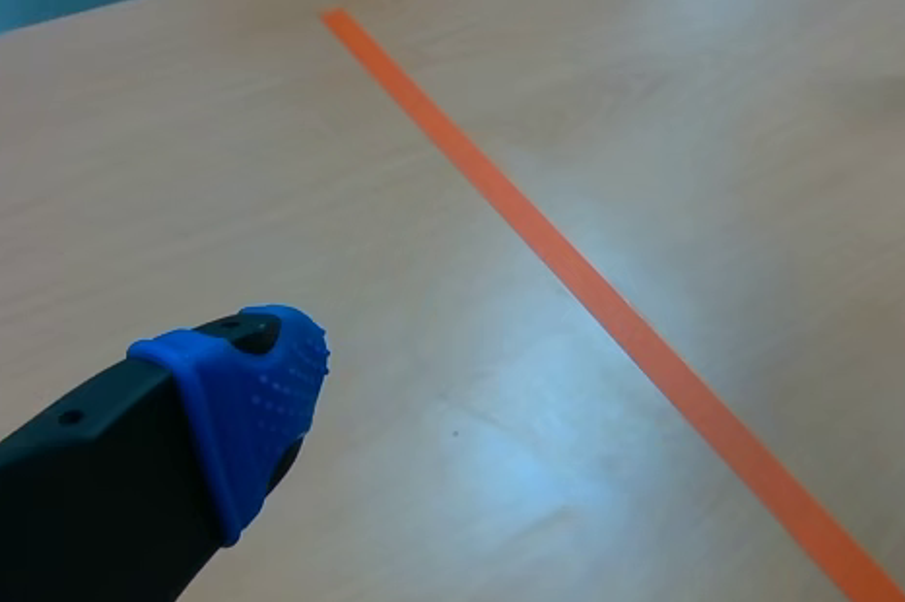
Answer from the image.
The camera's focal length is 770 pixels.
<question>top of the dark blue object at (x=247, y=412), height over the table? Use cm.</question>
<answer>23.3 centimeters</answer>
